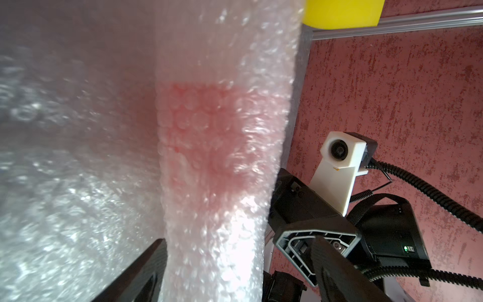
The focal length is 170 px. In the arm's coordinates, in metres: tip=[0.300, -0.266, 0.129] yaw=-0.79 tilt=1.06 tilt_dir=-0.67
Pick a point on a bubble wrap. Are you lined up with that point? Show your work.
Bubble wrap: pixel (81, 211)
Going straight down, the gripper lands at: (134, 191)
Gap right in the picture ≈ -0.034 m
Gap up in the picture ≈ 0.004 m
Picture right, in the arm's axes = (cos(yaw), sin(yaw)) = (cos(-0.79), sin(-0.79)) = (0.704, -0.710)
Picture up, in the arm's axes = (-sin(yaw), cos(yaw)) = (0.710, 0.704)
Move = gap right × picture right + gap up × picture up = -0.034 × (0.704, -0.710) + 0.004 × (0.710, 0.704) = (-0.021, 0.027) m
Goal = tip + move = (0.300, -0.266) + (-0.021, 0.027) = (0.279, -0.239) m
Length of the move = √((-0.021)² + 0.027²) = 0.034 m
Lined up (within 0.02 m)? 0.034 ≥ 0.02, so no
